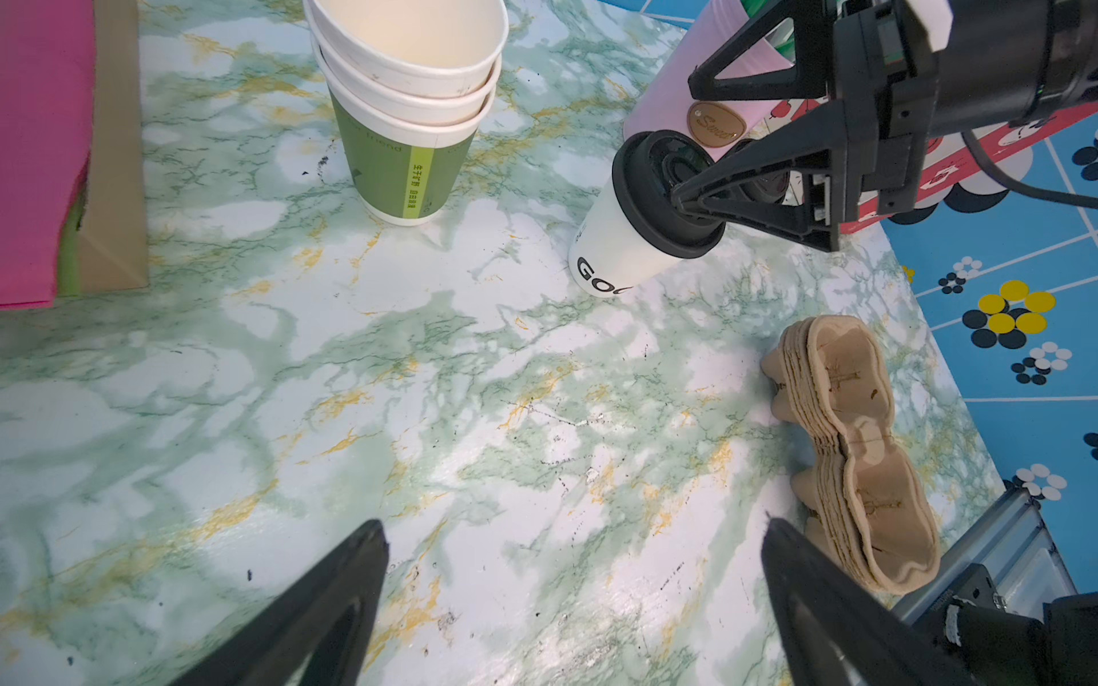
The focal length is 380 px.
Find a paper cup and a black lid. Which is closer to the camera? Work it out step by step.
Paper cup: pixel (406, 158), depth ≈ 21.2 cm
Black lid: pixel (661, 158), depth ≈ 24.6 cm
Comparison: 21.2 < 24.6
Closer to the camera: paper cup
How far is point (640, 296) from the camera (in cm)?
36.5
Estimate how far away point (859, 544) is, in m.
0.302
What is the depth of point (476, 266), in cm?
30.2
